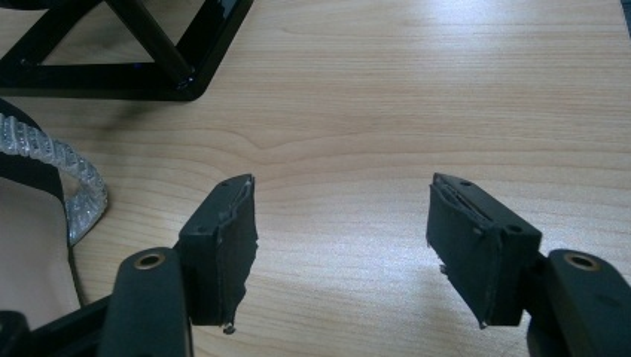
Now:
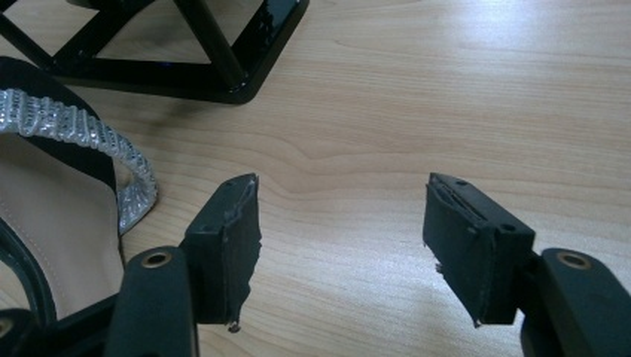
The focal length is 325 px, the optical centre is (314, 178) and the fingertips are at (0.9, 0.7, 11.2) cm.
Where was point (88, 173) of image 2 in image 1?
[30, 184]
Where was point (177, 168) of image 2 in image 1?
[128, 171]
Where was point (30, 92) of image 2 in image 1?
out of view
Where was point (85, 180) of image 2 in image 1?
[26, 192]
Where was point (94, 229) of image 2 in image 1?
[38, 242]
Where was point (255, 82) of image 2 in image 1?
[203, 77]
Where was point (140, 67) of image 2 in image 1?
[86, 71]
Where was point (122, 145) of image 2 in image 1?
[60, 151]
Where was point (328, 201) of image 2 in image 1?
[281, 190]
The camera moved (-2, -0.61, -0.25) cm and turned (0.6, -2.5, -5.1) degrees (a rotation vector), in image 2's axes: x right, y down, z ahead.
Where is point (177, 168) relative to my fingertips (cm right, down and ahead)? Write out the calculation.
Same point in image 1: (128, 171)
Lens distortion: small
Corrected for the turn = (128, 171) rotated by (-0.6, 2.5, 5.1) degrees = (148, 159)
Shift in x = 148 - 177 = -29 px
Pixels from centre = 148 - 314 = -166 px
Depth = (focal length · move right - pixels from centre · move ahead) / shift = (325 · (-2) - (-166) · (-0.25)) / (-29) = (-650 - 41.5) / (-29) = -691.5 / (-29) = 23.8 cm
Right of the camera = (x - centre x) · depth / focal length = (177 - 314) · 23.8 / 325 = -10.0 cm
Down from the camera = (y - centre y) · depth / focal length = (168 - 178) · 23.8 / 325 = -0.7 cm
Offset = (right, down, depth) - fingertips = (-10.0, -0.7, 23.8) - (0.9, 0.7, 11.2) = (-10.9, -1.4, 12.6) cm
Would closing now pinch that exact spot? no
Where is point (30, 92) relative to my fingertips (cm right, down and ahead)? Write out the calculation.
Same point in image 1: out of view, so can't triangulate
Depth ≈ 17.9 cm
Right of the camera ≈ -15.8 cm
Down from the camera ≈ -4.7 cm
Offset = (right, down, depth) - fingertips = (-15.8, -4.7, 17.9) - (0.9, 0.7, 11.2) = (-16.7, -5.4, 6.7) cm
Would closing now pinch that exact spot? no
